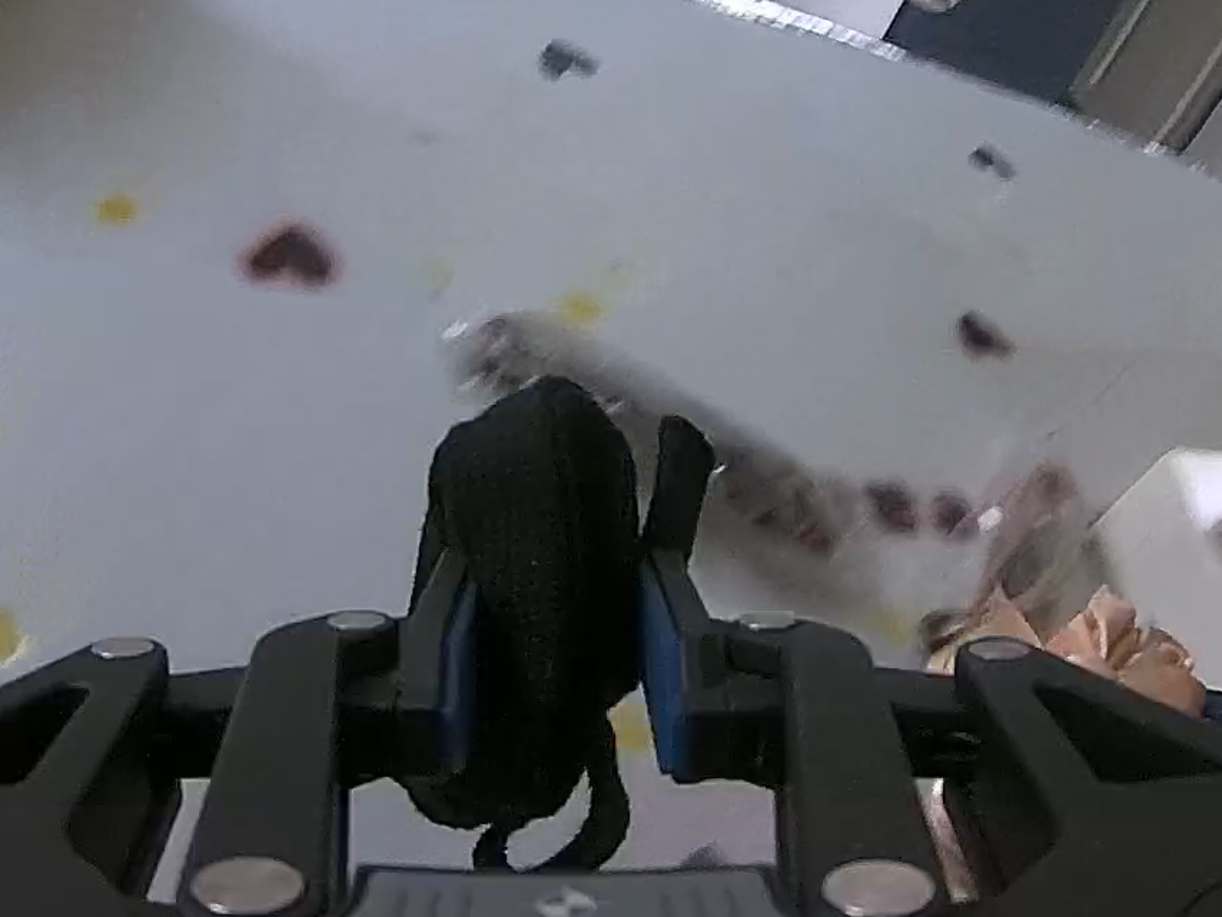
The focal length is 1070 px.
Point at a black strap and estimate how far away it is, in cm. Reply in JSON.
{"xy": [537, 481], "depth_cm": 13.5}
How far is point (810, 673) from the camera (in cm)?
9.3
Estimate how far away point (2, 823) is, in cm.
6.2
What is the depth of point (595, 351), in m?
0.348
